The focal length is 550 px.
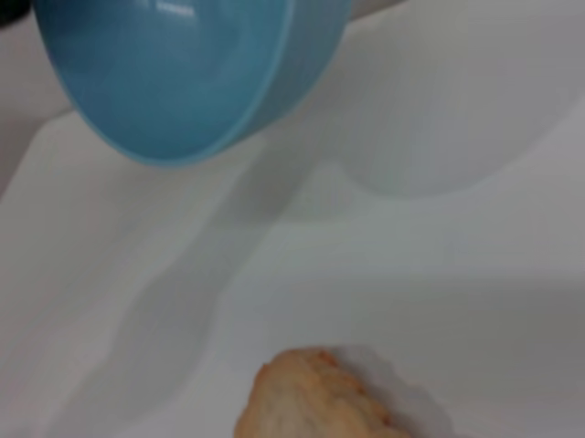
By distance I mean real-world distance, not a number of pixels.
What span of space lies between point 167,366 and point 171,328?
27 millimetres

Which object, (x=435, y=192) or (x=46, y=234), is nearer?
(x=435, y=192)

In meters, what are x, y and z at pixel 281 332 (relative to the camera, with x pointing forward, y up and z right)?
(0.325, -0.066, -0.010)

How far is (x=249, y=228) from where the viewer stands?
14.96 inches

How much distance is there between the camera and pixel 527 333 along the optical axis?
0.797 ft

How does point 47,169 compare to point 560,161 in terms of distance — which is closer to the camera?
point 560,161

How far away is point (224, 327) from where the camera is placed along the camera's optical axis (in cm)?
35.4

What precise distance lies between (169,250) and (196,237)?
0.097ft

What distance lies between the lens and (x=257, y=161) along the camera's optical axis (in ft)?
1.33

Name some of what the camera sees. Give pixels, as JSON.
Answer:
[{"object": "bowl", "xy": [183, 77]}, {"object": "bread", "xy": [316, 398]}]

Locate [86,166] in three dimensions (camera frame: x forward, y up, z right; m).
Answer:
(0.577, 0.056, -0.220)

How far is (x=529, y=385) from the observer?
234 millimetres

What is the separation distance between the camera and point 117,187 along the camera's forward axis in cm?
51.7

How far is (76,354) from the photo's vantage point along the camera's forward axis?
1.446ft

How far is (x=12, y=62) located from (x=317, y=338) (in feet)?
1.59

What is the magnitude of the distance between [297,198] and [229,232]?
0.196 ft

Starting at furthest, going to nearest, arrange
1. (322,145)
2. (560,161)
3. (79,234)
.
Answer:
(79,234) → (322,145) → (560,161)

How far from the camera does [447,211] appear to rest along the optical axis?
29.1 cm
